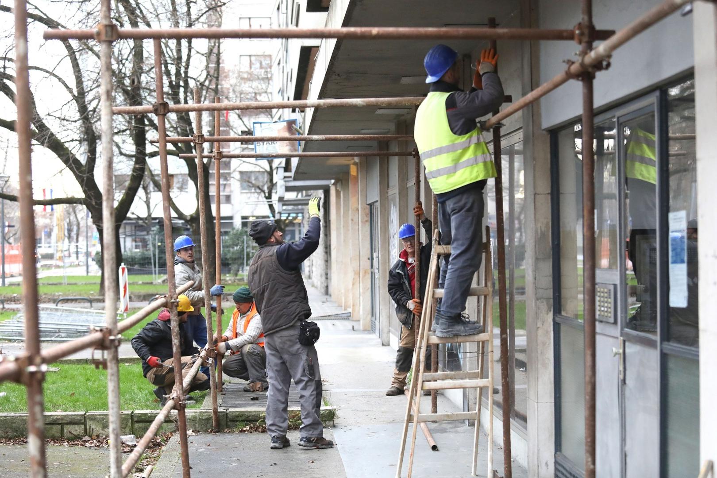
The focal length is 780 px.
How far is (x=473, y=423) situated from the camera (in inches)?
286

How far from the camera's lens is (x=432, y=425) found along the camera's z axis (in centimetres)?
734

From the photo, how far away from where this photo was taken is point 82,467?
645cm

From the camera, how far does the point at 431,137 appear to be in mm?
4871

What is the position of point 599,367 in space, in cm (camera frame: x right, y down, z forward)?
(145, 78, 473)

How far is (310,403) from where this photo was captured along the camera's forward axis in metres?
6.70

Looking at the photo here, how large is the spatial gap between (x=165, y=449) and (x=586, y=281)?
15.1 feet

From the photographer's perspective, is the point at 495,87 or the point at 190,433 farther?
the point at 190,433

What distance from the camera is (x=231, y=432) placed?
24.1 feet

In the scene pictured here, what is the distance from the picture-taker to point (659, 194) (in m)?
3.88

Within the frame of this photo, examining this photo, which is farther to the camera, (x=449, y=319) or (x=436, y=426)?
(x=436, y=426)

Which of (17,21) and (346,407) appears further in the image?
(346,407)

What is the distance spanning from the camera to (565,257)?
208 inches

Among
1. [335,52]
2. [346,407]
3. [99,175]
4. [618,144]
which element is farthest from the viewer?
[99,175]

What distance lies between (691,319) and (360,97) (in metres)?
5.57

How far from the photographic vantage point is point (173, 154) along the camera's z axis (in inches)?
880

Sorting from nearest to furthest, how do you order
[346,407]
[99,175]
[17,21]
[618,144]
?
[17,21] < [618,144] < [346,407] < [99,175]

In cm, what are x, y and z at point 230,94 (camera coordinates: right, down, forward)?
(-558, -631, 3425)

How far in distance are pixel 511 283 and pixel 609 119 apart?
185 cm

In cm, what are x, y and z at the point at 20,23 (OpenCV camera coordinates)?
(-121, -77, 281)

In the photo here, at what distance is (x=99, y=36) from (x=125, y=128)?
17089 mm

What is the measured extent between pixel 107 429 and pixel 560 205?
15.6 ft

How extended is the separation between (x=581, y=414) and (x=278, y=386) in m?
2.75
